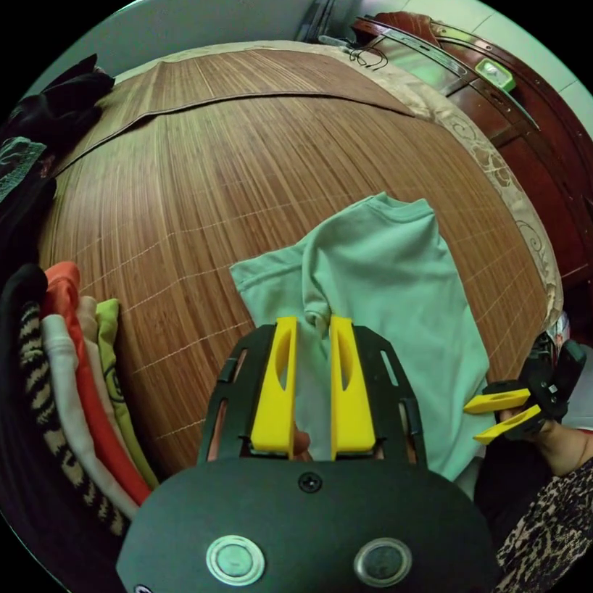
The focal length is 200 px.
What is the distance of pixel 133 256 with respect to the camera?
229 millimetres

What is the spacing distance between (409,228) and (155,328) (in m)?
0.39

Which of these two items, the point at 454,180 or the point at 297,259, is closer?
the point at 297,259

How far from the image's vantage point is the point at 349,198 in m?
0.32

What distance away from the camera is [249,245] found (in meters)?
0.26

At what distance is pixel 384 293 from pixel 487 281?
1.130 feet

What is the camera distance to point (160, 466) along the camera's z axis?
162 millimetres

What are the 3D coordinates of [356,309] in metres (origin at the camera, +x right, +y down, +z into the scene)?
(0.072, 0.014, 0.239)

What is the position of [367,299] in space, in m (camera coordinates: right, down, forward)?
(0.089, 0.002, 0.248)

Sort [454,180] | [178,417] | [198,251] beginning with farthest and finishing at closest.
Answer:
[454,180]
[198,251]
[178,417]

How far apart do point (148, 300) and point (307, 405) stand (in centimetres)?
23.0

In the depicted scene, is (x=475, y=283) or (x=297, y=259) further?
(x=475, y=283)

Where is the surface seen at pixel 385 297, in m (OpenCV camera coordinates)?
(0.118, -0.001, 0.257)

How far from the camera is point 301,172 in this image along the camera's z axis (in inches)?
12.66

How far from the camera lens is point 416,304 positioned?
272 mm

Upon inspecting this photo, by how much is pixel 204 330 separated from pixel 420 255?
334mm

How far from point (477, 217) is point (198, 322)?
0.71m

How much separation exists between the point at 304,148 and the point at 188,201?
23.5cm

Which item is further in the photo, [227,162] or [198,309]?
[227,162]

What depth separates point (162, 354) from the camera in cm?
20.5

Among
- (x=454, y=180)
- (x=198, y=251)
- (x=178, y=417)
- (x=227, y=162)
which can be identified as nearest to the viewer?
(x=178, y=417)

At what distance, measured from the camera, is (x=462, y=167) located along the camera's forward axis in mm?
513

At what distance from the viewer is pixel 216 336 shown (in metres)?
0.22
